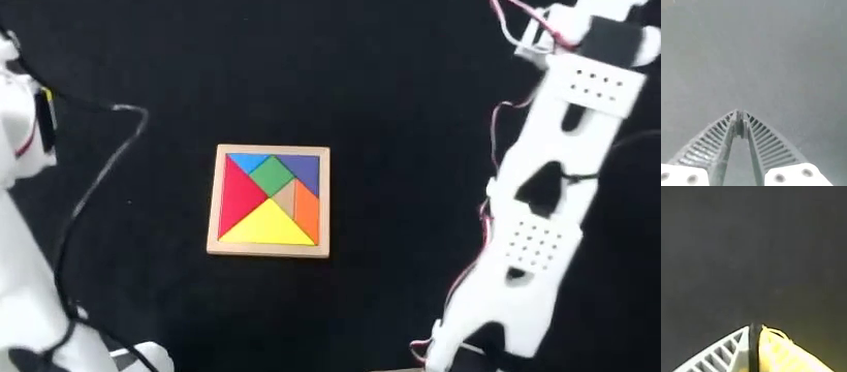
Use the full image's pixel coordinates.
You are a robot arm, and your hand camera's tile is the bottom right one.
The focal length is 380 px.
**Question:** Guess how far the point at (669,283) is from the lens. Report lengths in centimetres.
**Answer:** 42.5 cm

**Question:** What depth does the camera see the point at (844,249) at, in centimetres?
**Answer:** 40.1 cm

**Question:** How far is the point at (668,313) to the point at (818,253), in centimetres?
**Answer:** 17.2 cm

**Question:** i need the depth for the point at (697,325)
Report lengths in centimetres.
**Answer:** 40.0 cm

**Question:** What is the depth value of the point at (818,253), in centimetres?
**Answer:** 40.5 cm

